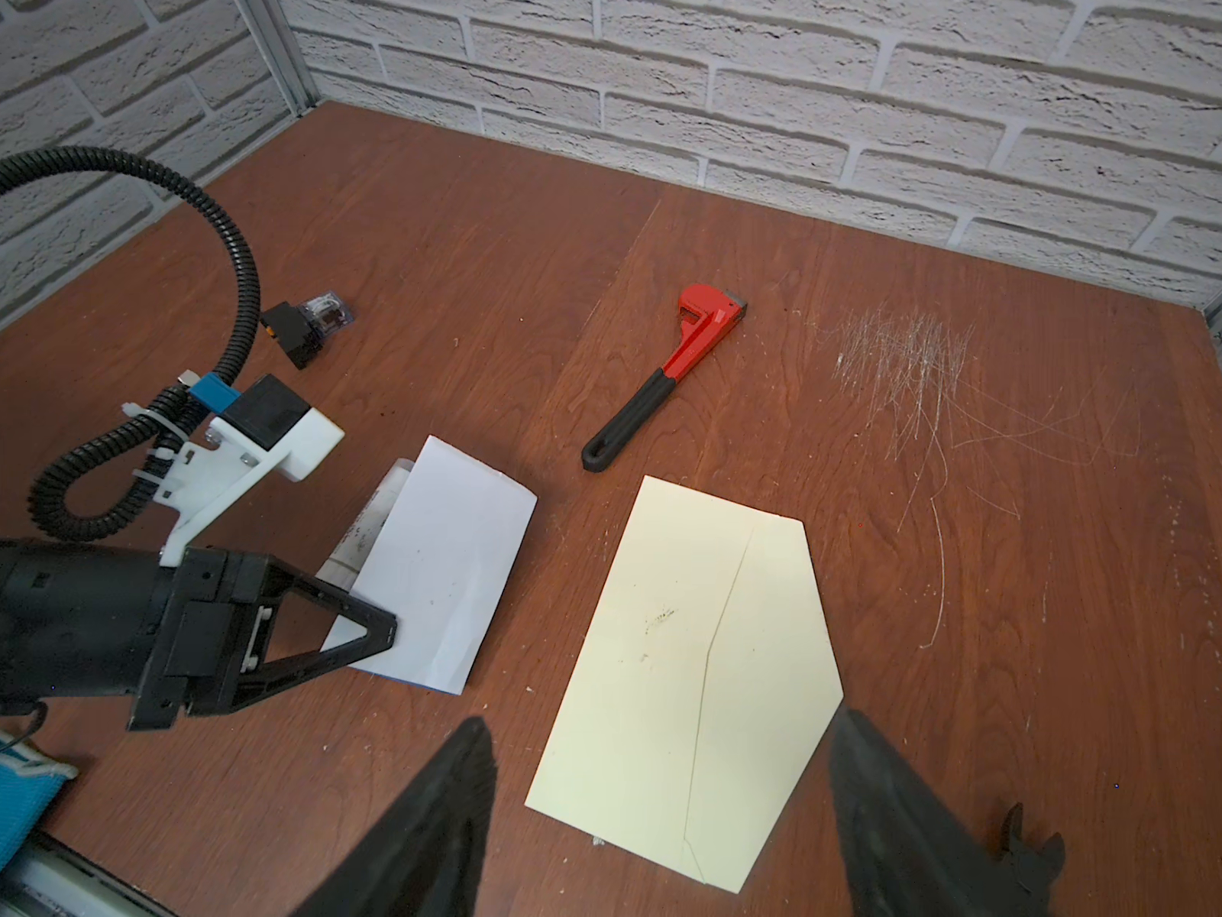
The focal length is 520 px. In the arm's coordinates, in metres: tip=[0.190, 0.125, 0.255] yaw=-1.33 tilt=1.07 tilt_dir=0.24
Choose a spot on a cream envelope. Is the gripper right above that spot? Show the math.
Cream envelope: pixel (703, 695)
Going straight down, the gripper lands at: (654, 796)
Gap right in the picture: about 0.031 m
Gap up in the picture: about 0.051 m
Picture right, in the arm's axes = (cos(yaw), sin(yaw)) = (cos(-1.33), sin(-1.33)) = (0.238, -0.971)
Picture up, in the arm's axes = (-sin(yaw), cos(yaw)) = (0.971, 0.238)
Move = gap right * picture right + gap up * picture up = 0.031 * (0.238, -0.971) + 0.051 * (0.971, 0.238) = (0.057, -0.018) m
Target = tip + move = (0.190, 0.125) + (0.057, -0.018) = (0.247, 0.107) m
Distance to move = sqrt(0.057^2 + (-0.018)^2) = 0.060 m
Lined up (within 0.02 m)? 0.060 >= 0.02, so no
